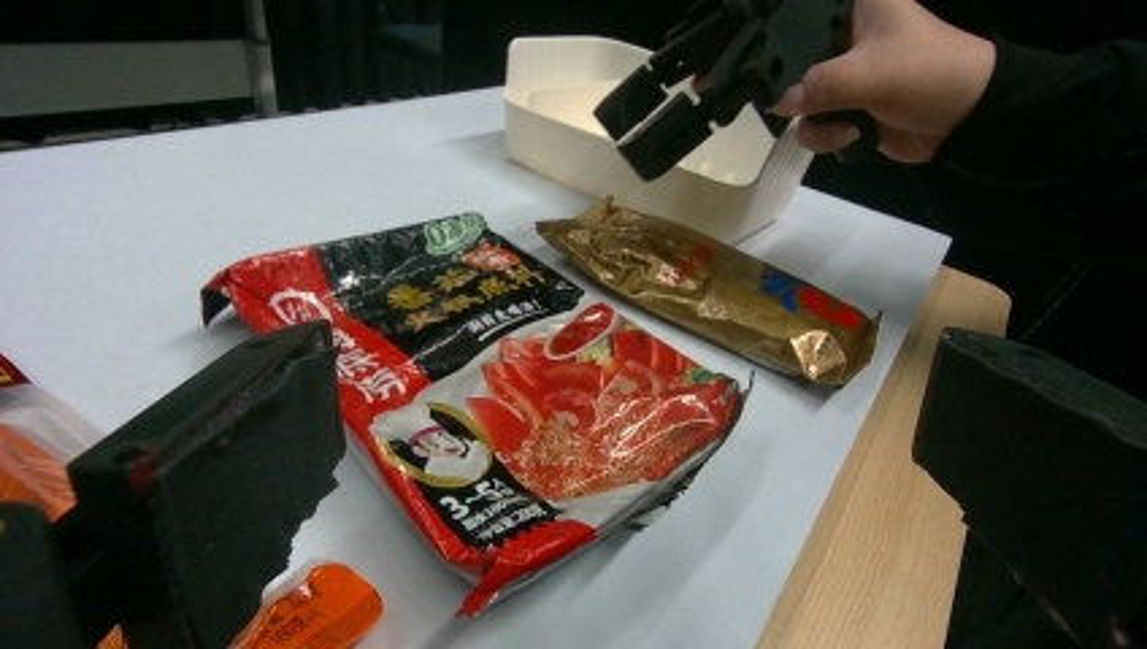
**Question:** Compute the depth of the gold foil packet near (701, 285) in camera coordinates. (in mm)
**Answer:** 329 mm

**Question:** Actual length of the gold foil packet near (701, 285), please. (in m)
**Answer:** 0.187 m

